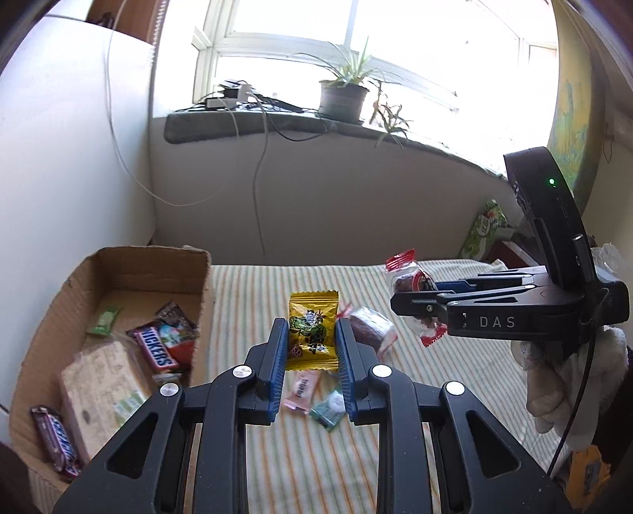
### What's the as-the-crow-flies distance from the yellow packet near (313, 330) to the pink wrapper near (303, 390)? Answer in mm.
Approximately 113 millimetres.

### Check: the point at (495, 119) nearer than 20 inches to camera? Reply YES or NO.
NO.

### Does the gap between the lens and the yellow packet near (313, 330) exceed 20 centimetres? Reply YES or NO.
NO.

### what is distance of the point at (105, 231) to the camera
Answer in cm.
Approximately 31.8 centimetres.

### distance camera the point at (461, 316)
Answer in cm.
Approximately 10.9 centimetres.

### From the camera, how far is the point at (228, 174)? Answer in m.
Approximately 0.553 metres.

